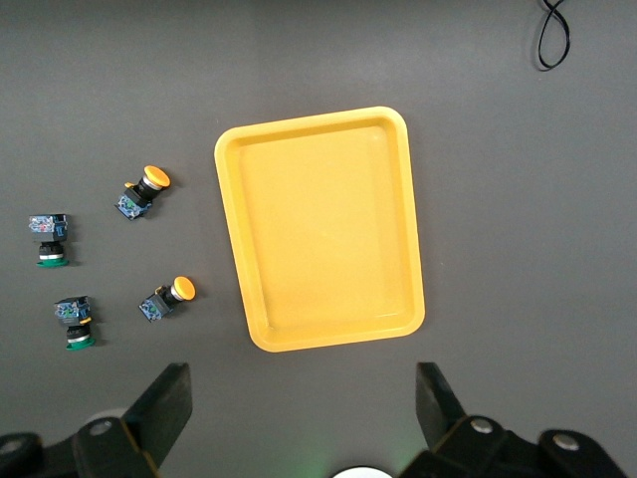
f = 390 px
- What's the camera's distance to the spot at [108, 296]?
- 0.602 meters.
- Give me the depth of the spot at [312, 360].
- 0.619 meters.
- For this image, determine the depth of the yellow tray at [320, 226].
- 0.572 meters.
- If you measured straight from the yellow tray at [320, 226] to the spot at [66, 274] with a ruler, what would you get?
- 0.404 meters.
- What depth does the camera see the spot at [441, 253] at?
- 0.578 meters.
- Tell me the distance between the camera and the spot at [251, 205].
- 0.567 meters.
